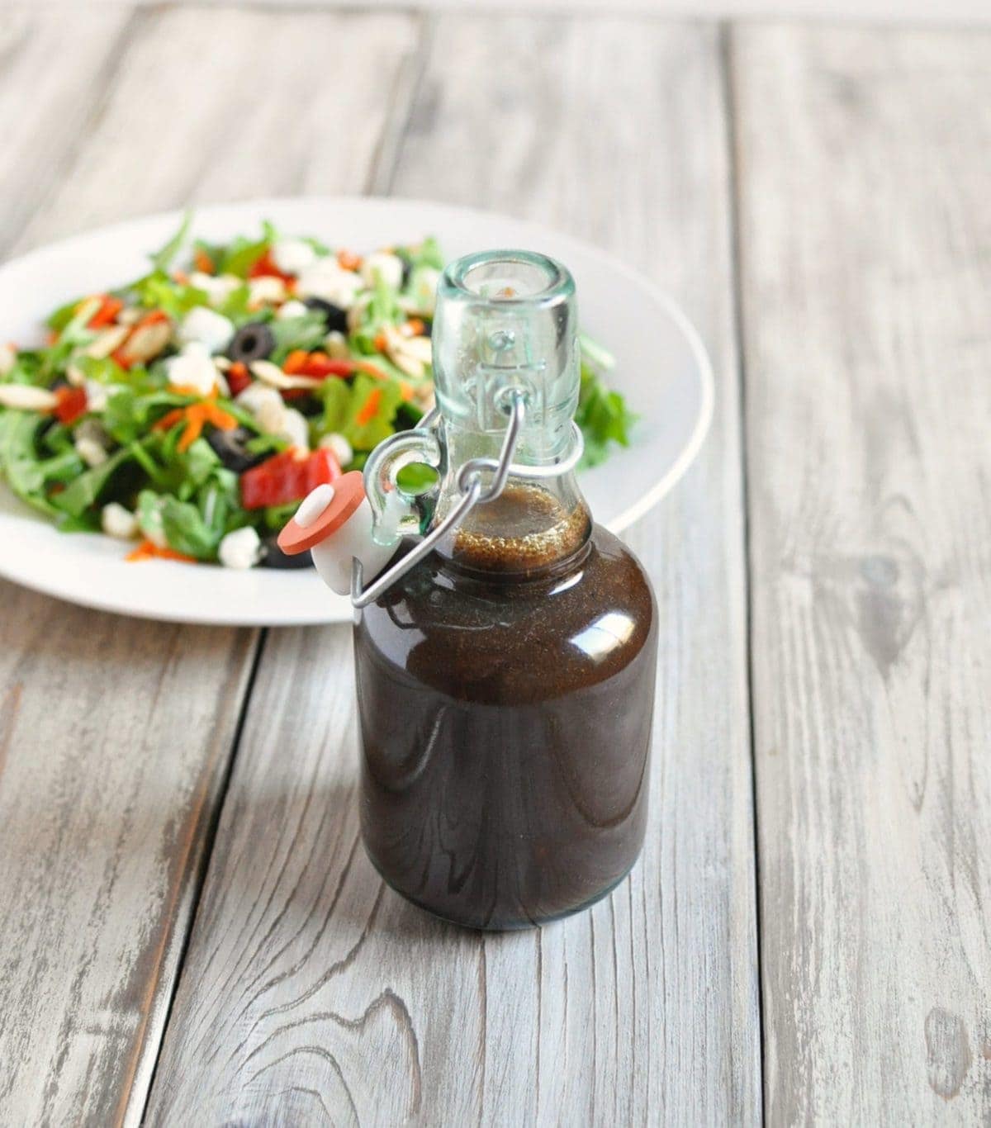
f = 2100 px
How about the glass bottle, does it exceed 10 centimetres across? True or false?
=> false
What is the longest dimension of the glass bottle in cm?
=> around 14 centimetres
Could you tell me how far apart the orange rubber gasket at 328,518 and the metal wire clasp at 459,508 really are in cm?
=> Around 4 centimetres, point to point.
